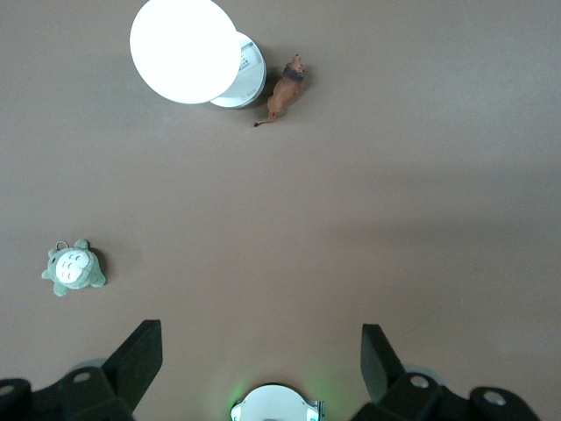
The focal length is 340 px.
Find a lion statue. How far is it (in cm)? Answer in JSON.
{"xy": [282, 90], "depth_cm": 52.7}
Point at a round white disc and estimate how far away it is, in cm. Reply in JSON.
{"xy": [184, 48], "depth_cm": 36.3}
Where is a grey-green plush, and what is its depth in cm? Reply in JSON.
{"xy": [73, 267], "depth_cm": 61.4}
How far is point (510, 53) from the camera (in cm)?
55.3
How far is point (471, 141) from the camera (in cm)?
58.9
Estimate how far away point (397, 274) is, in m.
0.655
